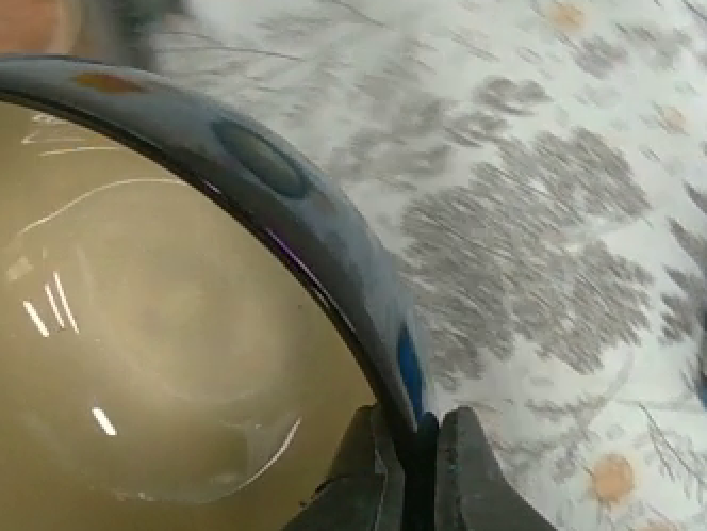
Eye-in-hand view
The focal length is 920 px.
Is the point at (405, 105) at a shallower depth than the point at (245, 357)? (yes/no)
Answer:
No.
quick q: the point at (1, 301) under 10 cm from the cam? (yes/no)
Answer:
No.
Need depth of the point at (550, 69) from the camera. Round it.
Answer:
41 cm.
